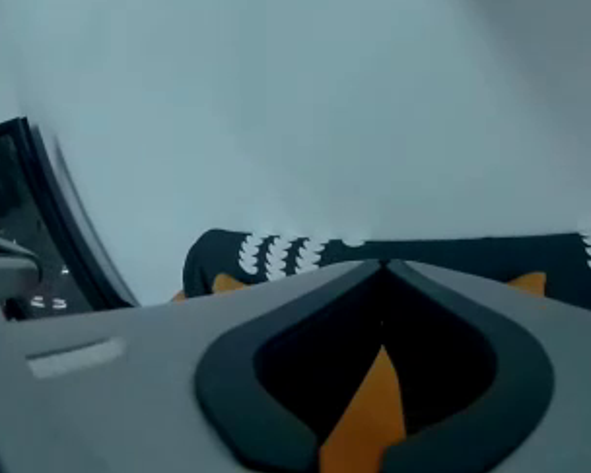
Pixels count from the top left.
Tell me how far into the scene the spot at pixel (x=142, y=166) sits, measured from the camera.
About 72.3 centimeters

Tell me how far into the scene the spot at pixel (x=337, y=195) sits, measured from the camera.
About 47.7 centimeters

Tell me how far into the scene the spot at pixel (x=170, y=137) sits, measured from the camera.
About 60.8 centimeters

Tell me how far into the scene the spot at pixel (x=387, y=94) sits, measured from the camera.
About 33.9 centimeters

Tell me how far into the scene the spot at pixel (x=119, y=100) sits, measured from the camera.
About 64.4 centimeters

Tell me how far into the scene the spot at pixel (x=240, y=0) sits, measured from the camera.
About 36.2 centimeters

